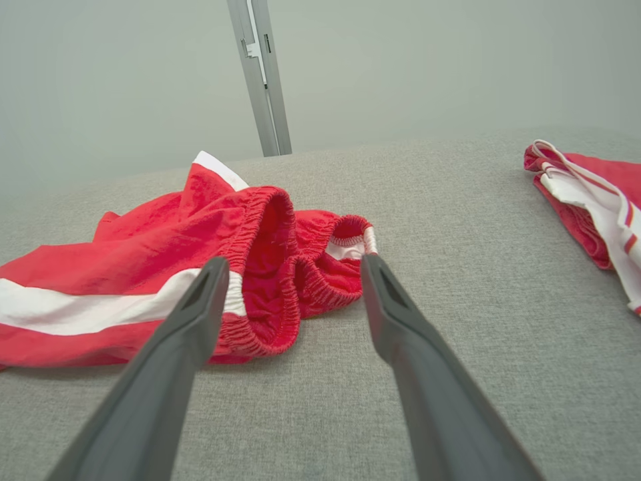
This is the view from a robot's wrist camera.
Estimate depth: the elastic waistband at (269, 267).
0.224 m
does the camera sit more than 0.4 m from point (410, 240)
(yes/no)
no
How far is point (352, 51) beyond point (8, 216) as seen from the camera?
0.258 m
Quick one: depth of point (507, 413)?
0.173 m
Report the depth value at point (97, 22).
0.632 m
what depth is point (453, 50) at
0.685 m
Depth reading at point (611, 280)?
0.225 m
